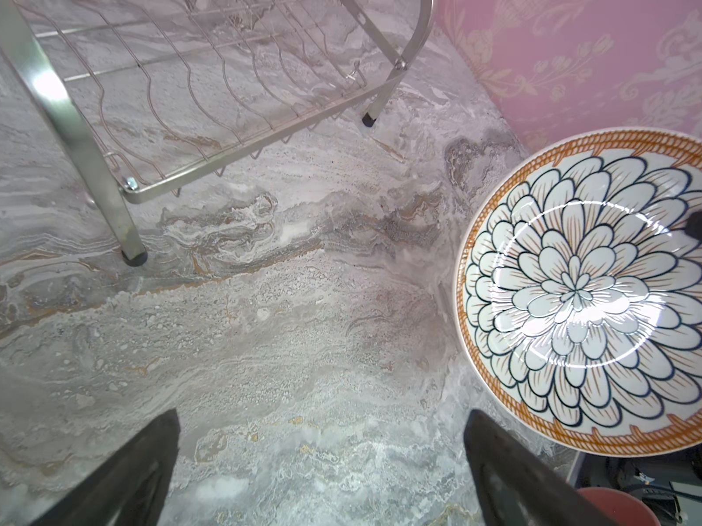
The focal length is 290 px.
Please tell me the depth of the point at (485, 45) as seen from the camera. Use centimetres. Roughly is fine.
61 cm.
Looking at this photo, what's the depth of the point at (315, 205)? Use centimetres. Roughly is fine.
31 cm.
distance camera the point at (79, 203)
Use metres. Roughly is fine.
0.20 m.
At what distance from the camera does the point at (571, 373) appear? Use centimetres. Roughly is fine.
24 cm.
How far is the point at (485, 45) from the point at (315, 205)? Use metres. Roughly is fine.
0.55 m.
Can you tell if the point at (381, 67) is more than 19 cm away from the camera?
Yes.
